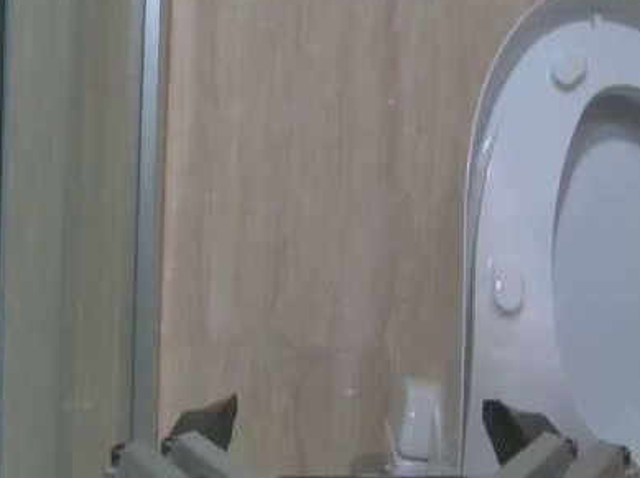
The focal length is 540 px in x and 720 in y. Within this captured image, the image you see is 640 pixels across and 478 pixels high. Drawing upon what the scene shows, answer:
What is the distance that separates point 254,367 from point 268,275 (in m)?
0.11

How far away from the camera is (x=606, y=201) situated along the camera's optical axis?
1.944 ft

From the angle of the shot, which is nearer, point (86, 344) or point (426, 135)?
point (86, 344)

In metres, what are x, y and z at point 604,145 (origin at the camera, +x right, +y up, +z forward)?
(0.327, 0.081, 0.600)

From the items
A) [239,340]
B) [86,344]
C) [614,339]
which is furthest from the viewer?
[239,340]

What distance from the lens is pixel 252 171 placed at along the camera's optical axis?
0.84m

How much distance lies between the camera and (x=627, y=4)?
0.63m

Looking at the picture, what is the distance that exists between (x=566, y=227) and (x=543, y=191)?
0.07 meters

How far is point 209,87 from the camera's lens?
2.752 ft

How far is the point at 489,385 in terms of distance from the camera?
49.6 centimetres

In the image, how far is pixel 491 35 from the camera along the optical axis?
850 millimetres

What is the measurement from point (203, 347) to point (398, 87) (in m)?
0.43

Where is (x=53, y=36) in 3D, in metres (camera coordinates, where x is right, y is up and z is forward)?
(-0.371, 0.211, 0.760)

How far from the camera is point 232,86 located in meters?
0.84

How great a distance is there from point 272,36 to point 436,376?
47.8cm

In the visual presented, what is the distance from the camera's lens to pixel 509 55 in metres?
0.60

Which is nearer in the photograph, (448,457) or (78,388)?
(448,457)

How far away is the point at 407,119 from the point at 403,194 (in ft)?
0.30

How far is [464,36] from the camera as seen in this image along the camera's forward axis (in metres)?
0.85

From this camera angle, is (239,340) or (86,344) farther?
(239,340)

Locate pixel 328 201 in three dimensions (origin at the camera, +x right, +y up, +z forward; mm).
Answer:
(13, 44, 842)

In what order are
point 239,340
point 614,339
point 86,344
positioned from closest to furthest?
point 614,339 → point 86,344 → point 239,340

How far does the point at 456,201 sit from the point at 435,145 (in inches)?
2.96
